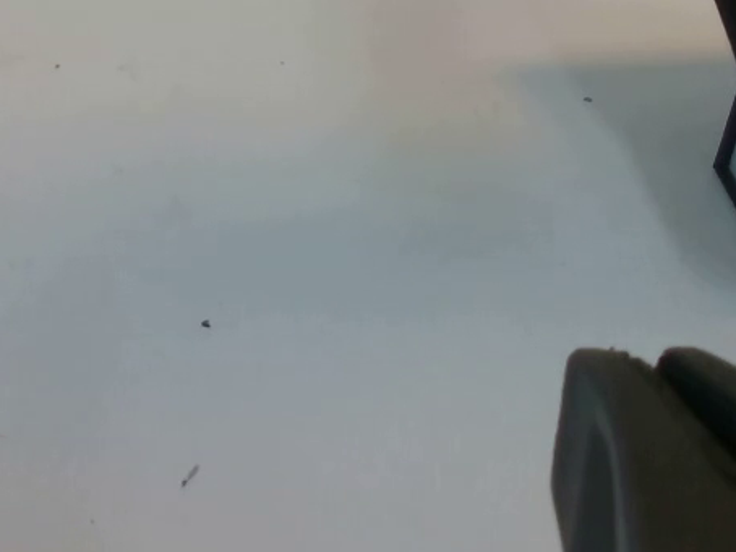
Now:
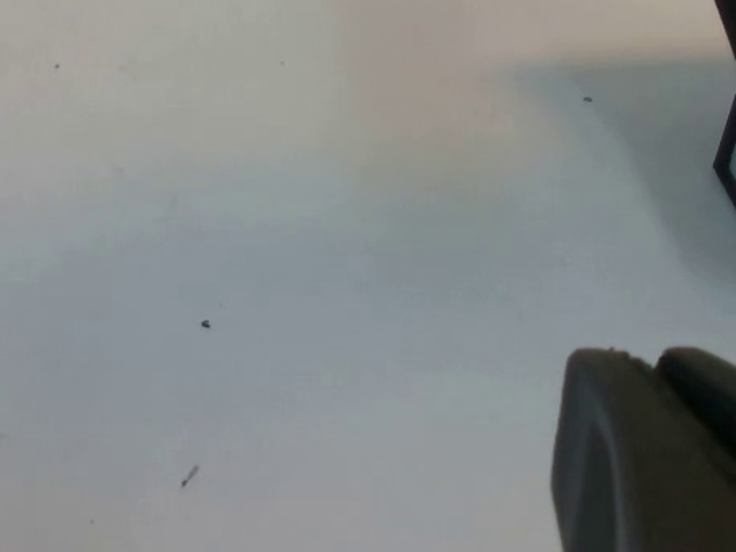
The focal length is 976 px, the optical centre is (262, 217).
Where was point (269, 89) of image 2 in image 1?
[269, 90]
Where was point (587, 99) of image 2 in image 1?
[588, 99]
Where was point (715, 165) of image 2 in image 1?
[716, 166]
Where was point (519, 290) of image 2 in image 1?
[519, 291]
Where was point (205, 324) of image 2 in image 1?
[205, 324]
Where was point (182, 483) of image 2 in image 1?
[181, 483]
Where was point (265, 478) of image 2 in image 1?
[263, 479]
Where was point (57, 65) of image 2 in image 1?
[56, 66]
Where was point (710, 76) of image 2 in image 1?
[709, 77]
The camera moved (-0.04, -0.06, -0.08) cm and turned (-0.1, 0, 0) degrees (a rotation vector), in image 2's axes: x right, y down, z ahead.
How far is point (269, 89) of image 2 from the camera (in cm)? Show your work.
Same point in image 1: (269, 90)
Lens distortion: small
Corrected for the turn = (269, 90) rotated by (0.1, 0, 0) degrees = (269, 88)
Disparity in y = 88 - 89 = -1 px, too small to triangulate
Estimated depth: about 40.7 cm
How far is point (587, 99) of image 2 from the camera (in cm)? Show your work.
Same point in image 1: (588, 99)
Lens distortion: small
Corrected for the turn = (588, 99) rotated by (0.1, 0, 0) degrees = (588, 97)
Disparity in y = 97 - 99 = -2 px, too small to triangulate
Estimated depth: about 38.0 cm
